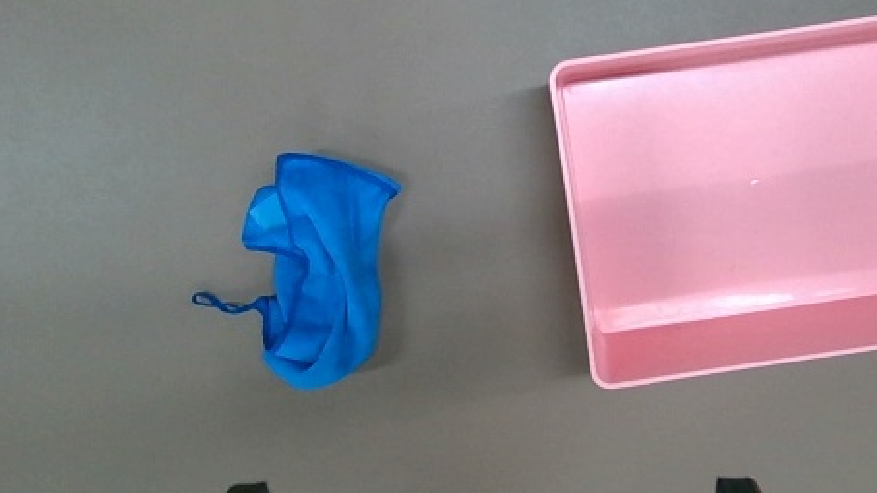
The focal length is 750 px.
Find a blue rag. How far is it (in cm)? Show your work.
Position in the image: (318, 217)
Edge pixels: (264, 354), (375, 173)
Size in pixels = √((375 − 264)² + (354 − 173)²) = 212 px
True size ≈ 17.6 cm
Distance from the camera = focal length × true size ÷ size in pixels = 750 × 17.6 ÷ 212 = 62.3 cm
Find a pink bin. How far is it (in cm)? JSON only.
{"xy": [796, 194], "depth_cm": 62.5}
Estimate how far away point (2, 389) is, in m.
0.66
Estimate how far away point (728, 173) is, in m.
0.62
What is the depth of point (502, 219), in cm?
63.5
